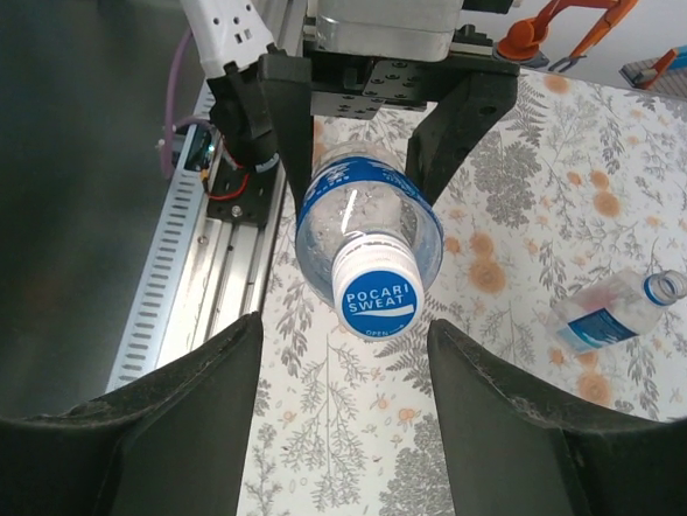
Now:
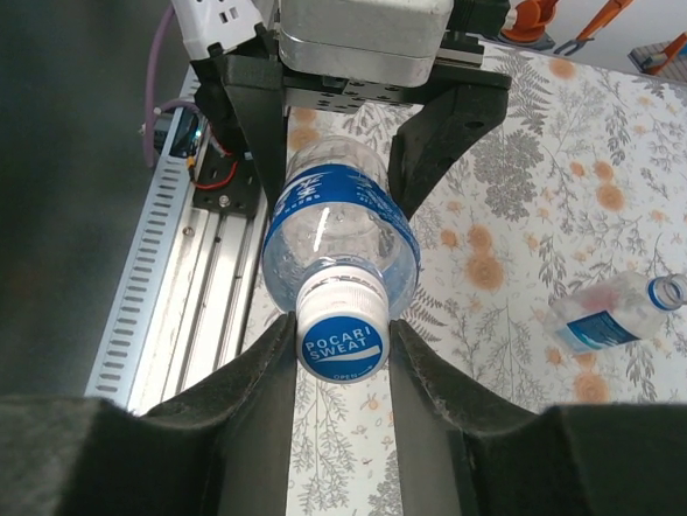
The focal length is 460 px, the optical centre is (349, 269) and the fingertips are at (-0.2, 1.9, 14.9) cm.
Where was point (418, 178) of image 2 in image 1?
[436, 168]
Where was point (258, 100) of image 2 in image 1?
[290, 94]
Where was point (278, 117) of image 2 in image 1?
[306, 113]
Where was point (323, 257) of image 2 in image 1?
[354, 231]
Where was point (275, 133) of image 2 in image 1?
[304, 128]
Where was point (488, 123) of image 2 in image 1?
[500, 108]
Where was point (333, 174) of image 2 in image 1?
[358, 163]
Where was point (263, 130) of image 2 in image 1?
[292, 124]
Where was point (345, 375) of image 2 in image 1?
[377, 331]
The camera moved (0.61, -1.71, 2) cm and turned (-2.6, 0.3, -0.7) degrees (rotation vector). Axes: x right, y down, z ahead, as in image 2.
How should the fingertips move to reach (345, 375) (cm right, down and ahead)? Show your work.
Match in image 1: (377, 331)
Lens distortion: small
With the camera's turn undone = (377, 331) rotated by (2.6, -0.3, 0.7) degrees = (374, 310)
Disparity in y = 310 − 375 = -65 px
Pixels from centre = 310 − 269 = 41 px
Depth = (focal length × move down − pixels from centre × move ahead) ÷ disparity = (460 × (-1.71) − 41 × 2) ÷ (-65) = (-786.6 − 82) ÷ (-65) = -868.6 ÷ (-65) = 13.4 cm
Right of the camera = (x − centre x) × depth ÷ focal length = (345 − 349) × 13.4 ÷ 460 = -0.1 cm
Down from the camera = (y − centre y) × depth ÷ focal length = (375 − 269) × 13.4 ÷ 460 = 3.1 cm
Offset = (right, down, depth) − fingertips = (-0.1, 3.1, 13.4) − (-0.2, 1.9, 14.9) = (0.1, 1.2, -1.5) cm
Would closing now pinch that exact spot? yes
